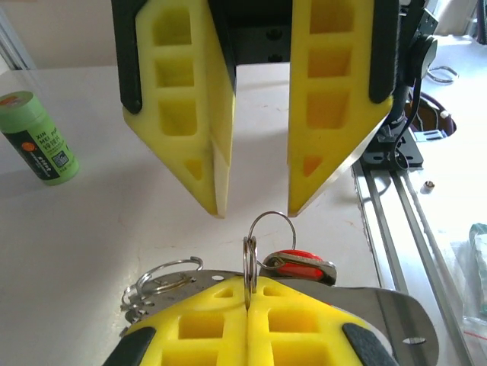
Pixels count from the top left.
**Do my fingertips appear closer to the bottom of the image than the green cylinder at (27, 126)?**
Yes.

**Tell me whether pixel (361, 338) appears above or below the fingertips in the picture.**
Below.

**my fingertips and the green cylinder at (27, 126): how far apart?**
About 34.6 cm.

